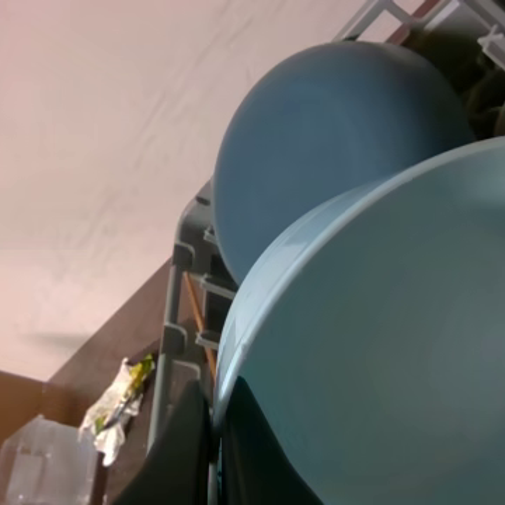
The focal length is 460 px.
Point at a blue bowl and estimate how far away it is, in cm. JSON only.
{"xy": [348, 114], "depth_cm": 25.2}
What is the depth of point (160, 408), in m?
0.375
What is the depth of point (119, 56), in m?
0.489
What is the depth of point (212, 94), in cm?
51.9
